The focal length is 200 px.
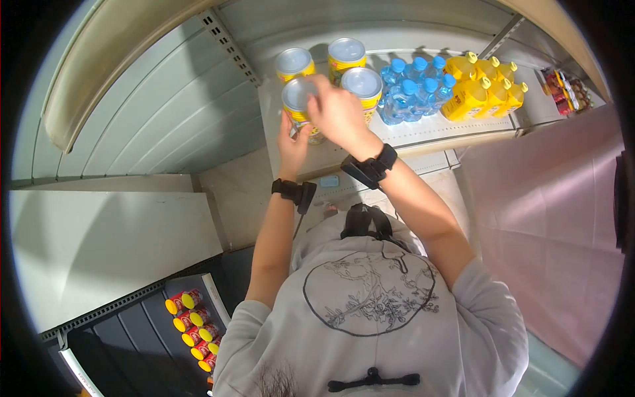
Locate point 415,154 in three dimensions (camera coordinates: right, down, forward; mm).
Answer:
(287, -145, 559)

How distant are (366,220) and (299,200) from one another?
0.143 meters

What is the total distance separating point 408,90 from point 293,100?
23.8 centimetres

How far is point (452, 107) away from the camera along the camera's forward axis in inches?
17.31

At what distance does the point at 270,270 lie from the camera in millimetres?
327

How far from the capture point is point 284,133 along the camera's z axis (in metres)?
0.390

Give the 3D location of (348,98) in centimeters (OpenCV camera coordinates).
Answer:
(3.8, -14.3, 25.2)

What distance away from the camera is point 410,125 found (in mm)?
503

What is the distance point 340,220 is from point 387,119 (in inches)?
12.09

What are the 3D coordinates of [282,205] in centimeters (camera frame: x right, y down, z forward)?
(-7.2, 0.7, 37.5)

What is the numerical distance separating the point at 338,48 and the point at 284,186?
30.8 cm

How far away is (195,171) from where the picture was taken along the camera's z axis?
1.202m

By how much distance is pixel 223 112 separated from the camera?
686mm

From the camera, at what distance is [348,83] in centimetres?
32.9

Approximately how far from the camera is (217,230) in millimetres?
1343

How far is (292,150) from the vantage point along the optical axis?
0.391 m
